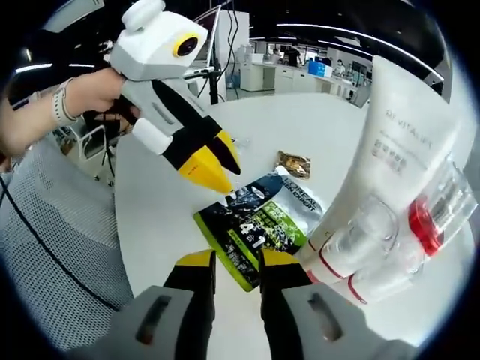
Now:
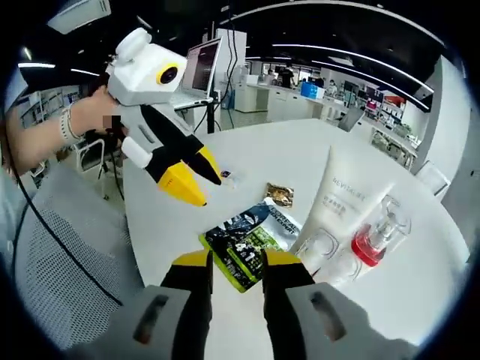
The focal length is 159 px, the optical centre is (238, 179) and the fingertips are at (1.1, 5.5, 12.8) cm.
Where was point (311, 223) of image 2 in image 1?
[356, 188]
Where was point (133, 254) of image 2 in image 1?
[118, 236]
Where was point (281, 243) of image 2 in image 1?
[299, 223]
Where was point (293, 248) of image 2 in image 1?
[319, 231]
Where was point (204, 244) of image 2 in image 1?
[200, 225]
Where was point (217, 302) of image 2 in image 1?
[219, 299]
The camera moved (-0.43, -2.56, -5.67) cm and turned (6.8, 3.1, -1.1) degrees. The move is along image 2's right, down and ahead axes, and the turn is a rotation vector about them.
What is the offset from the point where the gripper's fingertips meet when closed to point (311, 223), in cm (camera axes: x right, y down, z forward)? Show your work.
Match in image 1: (356, 188)
Lens distortion: too large to triangulate
Estimated depth ~ 13.7 cm
Right of the camera ~ 7.1 cm
Down from the camera ~ 4.2 cm
From the fingertips = (right, down, depth) - fingertips = (7.1, 4.2, 13.7) - (1.1, 5.5, 12.8) = (6.0, -1.3, 0.9) cm
Between the fingers? no
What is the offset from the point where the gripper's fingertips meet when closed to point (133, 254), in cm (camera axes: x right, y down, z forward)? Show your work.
Match in image 1: (118, 236)
Lens distortion: too large to triangulate
Estimated depth ~ 19.8 cm
Right of the camera ~ -17.2 cm
Down from the camera ~ 12.3 cm
From the fingertips = (right, down, depth) - fingertips = (-17.2, 12.3, 19.8) - (1.1, 5.5, 12.8) = (-18.3, 6.8, 7.0) cm
Between the fingers? no
